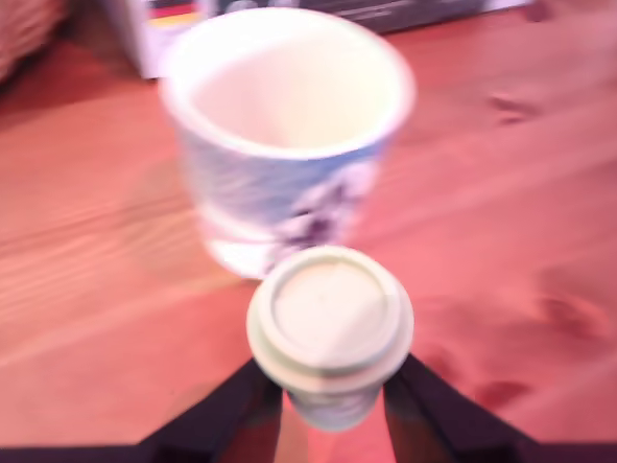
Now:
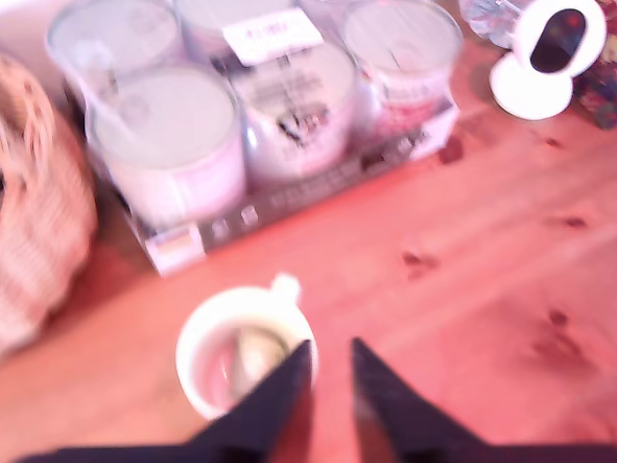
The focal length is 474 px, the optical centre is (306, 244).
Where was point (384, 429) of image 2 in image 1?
on the gripper
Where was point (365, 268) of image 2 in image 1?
[439, 107]
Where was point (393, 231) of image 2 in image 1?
[473, 74]
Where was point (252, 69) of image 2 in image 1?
out of view
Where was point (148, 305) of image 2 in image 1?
[126, 113]
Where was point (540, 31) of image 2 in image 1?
out of view
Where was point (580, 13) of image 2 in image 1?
out of view
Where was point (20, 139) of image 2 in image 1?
out of view
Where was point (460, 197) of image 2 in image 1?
[557, 52]
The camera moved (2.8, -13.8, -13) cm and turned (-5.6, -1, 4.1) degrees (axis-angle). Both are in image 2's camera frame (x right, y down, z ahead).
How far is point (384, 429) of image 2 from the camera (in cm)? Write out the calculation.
Match in image 1: it moves with the camera, so can't triangulate
Depth: about 8.6 cm
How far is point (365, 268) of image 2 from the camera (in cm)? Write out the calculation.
Match in image 1: (439, 107)
Lens distortion: small
Without the rotation = (439, 107) rotated by (5.6, 1, -4.1) degrees = (441, 44)
Disparity in y = 44 - 268 = -224 px
Pixels from centre = 44 - 244 = -200 px
Depth = (focal length * move down - pixels from centre * move ahead) / disparity = (474 * (-13.8) - (-200) * (-13)) / (-224) = (-6541.2 - 2600) / (-224) = -9141.2 / (-224) = 40.8 cm
